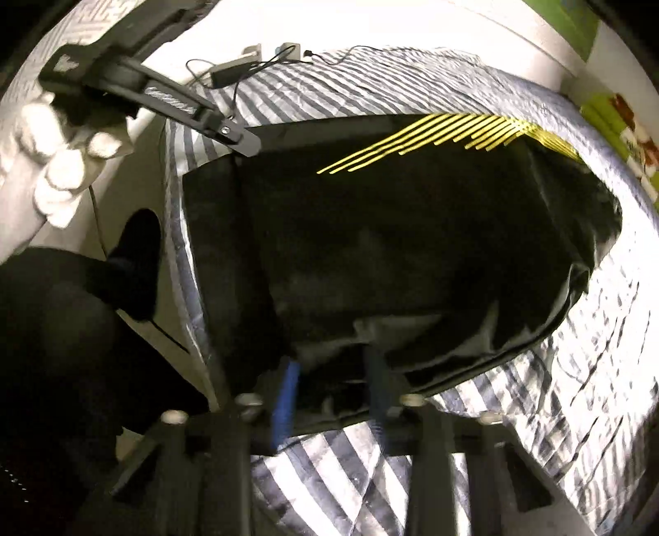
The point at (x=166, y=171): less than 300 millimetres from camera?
Yep

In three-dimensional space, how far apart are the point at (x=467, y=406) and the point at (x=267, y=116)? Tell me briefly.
Looks like 309 millimetres.

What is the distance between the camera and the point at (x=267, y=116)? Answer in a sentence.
It's roughly 225 millimetres from the lens.

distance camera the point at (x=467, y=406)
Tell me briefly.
Close to 117 millimetres.

